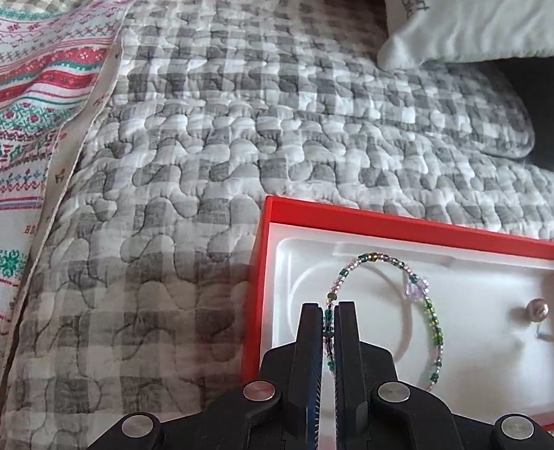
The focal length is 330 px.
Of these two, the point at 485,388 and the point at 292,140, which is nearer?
the point at 485,388

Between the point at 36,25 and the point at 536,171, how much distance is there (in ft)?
1.795

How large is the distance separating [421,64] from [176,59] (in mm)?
249

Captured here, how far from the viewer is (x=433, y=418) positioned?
2.51 inches

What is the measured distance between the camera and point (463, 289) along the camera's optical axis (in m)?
0.161

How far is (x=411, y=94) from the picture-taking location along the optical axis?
331 millimetres

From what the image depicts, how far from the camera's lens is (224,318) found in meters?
0.175

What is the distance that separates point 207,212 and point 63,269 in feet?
0.273

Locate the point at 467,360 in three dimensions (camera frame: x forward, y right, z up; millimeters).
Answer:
(144, 79, -59)

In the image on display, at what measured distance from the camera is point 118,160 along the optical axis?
0.219m

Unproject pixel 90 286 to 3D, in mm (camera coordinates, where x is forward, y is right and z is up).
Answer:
(173, -91, -30)

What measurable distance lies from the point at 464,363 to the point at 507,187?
7.14 inches

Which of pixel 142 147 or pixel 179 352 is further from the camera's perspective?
pixel 142 147

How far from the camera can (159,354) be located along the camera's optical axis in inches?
6.27

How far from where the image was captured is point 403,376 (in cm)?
13.8

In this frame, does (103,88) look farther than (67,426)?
Yes

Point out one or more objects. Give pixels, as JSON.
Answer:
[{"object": "beaded bracelet", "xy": [431, 321]}]

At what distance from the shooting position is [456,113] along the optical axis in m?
0.333
